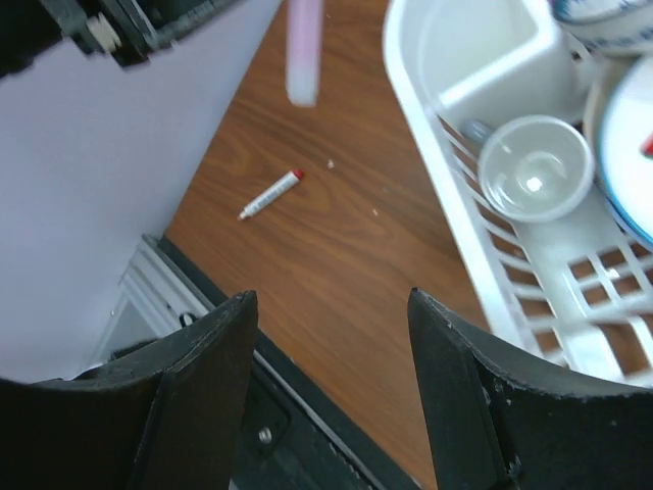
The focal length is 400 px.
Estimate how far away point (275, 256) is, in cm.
50.0
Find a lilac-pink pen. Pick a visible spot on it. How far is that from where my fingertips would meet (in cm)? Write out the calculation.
Where the fingertips would meet: pixel (330, 299), depth ≈ 14.9 cm
Lilac-pink pen: pixel (302, 48), depth ≈ 18.0 cm
Ahead = object depth - fingertip depth = 18.0 - 14.9 = 3.1 cm
Right of the fingertips ≈ -1.3 cm
Down from the fingertips ≈ -10.9 cm
Straight-line distance = sqrt(ahead^2 + right^2 + down^2) = sqrt(3.1^2 + (-1.3)^2 + (-10.9)^2) = 11.4 cm
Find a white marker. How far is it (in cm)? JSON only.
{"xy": [296, 176], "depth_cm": 49.1}
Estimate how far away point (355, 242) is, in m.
0.442
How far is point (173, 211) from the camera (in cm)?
65.5
